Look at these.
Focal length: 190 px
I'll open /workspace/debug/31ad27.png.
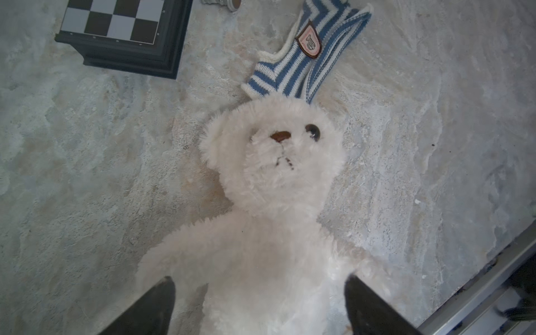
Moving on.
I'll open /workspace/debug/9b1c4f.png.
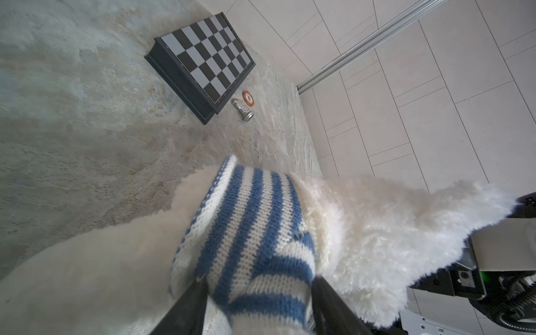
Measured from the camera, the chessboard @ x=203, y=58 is 33 cm away.
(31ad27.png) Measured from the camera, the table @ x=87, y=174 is 23 cm away.
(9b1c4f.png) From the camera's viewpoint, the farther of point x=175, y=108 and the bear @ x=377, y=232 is point x=175, y=108.
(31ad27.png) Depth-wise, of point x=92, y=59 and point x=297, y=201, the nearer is point x=297, y=201.
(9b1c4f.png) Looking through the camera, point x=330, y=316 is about 7 cm away.
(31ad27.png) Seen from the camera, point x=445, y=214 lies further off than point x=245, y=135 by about 6 cm.
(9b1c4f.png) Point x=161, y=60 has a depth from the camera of 29 cm.
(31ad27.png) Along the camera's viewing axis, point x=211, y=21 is 26 cm out.
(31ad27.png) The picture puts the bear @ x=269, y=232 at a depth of 16 cm.
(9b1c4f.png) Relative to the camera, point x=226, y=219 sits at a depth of 9 cm.
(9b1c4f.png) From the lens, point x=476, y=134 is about 56 cm away.
